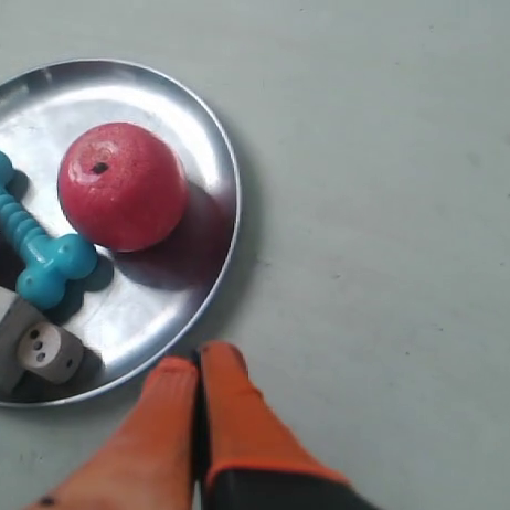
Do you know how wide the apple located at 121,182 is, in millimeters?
82mm.
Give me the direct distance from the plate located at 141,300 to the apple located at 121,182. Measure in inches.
3.4in.
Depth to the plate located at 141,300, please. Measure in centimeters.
36.3cm.
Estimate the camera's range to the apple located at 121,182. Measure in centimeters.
31.8cm.
